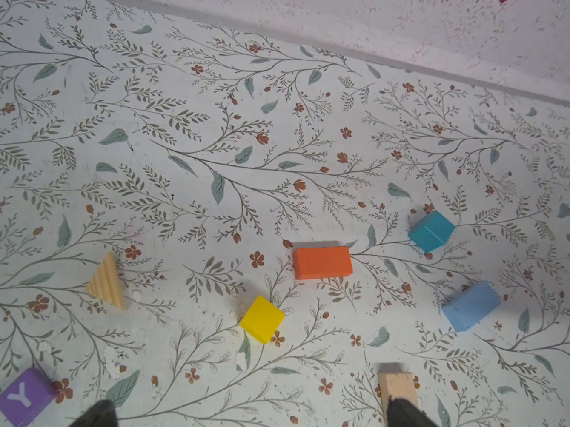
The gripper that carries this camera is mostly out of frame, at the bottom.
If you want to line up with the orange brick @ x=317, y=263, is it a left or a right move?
Going by the photo, right.
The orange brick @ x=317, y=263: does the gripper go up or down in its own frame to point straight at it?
It's down.
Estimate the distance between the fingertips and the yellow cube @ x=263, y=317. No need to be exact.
approx 169 mm
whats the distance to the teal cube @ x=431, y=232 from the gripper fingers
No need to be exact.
About 313 mm.
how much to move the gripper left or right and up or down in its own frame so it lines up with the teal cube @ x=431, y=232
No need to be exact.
Shift 202 mm right and 39 mm down.
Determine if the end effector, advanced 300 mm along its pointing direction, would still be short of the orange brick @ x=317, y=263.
no
